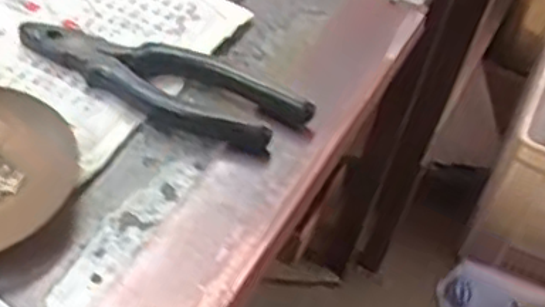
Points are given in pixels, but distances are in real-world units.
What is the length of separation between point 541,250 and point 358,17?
0.734m

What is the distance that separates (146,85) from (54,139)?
6.0 cm

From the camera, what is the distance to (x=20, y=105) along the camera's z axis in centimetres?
41.9

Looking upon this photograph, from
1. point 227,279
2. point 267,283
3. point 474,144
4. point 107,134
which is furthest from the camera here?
point 474,144

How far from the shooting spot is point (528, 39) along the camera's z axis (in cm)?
162.3

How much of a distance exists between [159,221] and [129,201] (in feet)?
0.064

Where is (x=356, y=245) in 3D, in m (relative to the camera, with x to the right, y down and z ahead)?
(0.119, 0.130, 1.166)

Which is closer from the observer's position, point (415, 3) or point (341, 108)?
point (341, 108)

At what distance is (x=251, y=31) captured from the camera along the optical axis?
0.507 meters

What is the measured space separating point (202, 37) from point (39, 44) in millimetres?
96

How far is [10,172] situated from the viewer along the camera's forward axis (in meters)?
0.393

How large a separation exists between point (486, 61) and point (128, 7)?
1.247 metres

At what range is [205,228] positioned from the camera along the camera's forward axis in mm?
393

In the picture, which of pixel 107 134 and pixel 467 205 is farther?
pixel 467 205

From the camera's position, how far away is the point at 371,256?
117.3 cm

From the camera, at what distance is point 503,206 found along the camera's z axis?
1141 mm

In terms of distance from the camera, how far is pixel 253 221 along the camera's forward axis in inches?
15.75

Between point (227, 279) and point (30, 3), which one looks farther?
point (30, 3)

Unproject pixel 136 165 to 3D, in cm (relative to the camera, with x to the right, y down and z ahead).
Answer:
(-7.0, 0.6, 42.0)

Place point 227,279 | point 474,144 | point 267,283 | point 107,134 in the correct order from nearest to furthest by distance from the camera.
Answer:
1. point 227,279
2. point 107,134
3. point 267,283
4. point 474,144

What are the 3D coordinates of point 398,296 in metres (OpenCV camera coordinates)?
(0.178, 0.203, 1.173)

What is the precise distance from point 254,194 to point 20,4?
205 millimetres

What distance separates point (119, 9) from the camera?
504 mm
